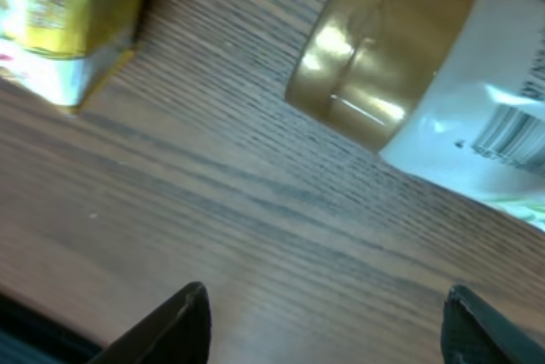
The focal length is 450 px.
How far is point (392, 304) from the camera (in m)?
0.192
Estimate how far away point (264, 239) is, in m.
0.193
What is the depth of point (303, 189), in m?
0.173
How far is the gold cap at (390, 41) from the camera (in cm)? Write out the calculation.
Actual size ~ 2.7 cm
Edge pixels: (326, 5), (438, 68)
Size in the image = sqrt((438 - 326)**2 + (68 - 5)**2) = 129 px
Depth = focal length * actual size / size in the image = 450 * 2.7 / 129 = 9.4 cm
